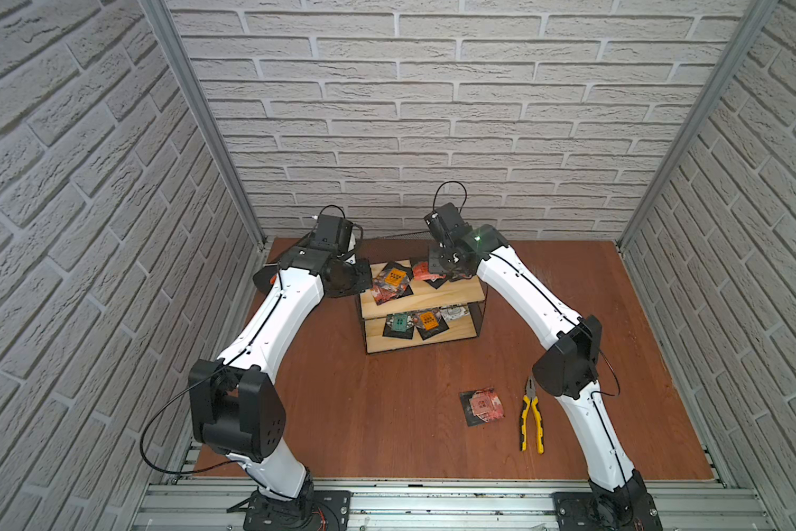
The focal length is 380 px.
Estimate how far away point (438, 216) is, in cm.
72.0
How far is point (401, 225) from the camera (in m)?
1.229
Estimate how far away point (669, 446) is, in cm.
84.7
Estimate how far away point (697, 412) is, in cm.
94.1
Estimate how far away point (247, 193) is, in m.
1.125
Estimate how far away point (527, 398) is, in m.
0.893
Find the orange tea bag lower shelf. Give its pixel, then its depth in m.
(429, 324), 1.001 m
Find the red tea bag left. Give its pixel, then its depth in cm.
(381, 294), 88.3 cm
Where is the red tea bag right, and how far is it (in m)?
(482, 405), 0.884 m
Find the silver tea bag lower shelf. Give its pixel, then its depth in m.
(449, 313), 1.029 m
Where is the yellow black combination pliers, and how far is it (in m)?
(530, 400), 0.892 m
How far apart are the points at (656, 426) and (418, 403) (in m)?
0.540
